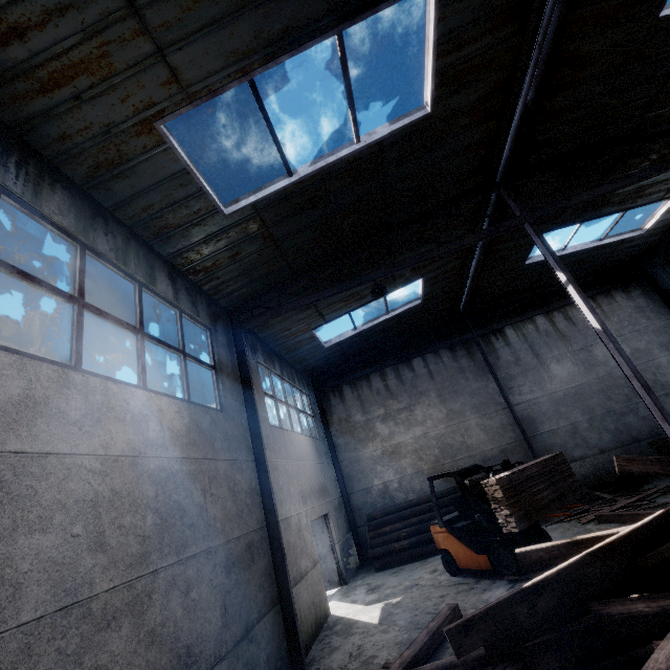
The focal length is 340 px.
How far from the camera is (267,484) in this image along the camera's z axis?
7.37 meters

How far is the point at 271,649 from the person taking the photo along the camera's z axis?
572cm

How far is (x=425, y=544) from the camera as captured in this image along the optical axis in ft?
37.0

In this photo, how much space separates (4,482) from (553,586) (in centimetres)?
541

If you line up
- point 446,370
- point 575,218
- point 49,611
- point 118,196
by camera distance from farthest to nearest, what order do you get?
point 446,370 → point 575,218 → point 118,196 → point 49,611

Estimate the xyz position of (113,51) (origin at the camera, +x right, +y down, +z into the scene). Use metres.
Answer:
(-2.66, -3.41, 4.03)

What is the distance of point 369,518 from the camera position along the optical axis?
41.3 feet

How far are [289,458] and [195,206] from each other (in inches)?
279

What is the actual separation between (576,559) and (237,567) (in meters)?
4.90

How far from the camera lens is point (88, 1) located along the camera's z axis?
3.63 m

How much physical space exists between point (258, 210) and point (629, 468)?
24.9 feet

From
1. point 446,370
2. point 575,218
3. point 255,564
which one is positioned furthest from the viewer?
point 446,370

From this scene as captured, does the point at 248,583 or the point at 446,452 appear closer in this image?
the point at 248,583

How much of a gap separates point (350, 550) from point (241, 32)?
14733 millimetres

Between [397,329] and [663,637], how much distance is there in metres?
12.5

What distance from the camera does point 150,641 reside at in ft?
12.0

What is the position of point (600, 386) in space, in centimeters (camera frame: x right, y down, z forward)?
(1097, 214, 1384)

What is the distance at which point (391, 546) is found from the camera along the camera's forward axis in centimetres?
1141

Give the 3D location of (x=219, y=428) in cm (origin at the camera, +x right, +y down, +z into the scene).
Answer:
(-228, 184, 659)

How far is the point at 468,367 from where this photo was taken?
50.1ft

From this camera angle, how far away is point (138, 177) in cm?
537

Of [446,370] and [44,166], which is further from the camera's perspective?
[446,370]

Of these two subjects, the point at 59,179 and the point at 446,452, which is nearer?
the point at 59,179
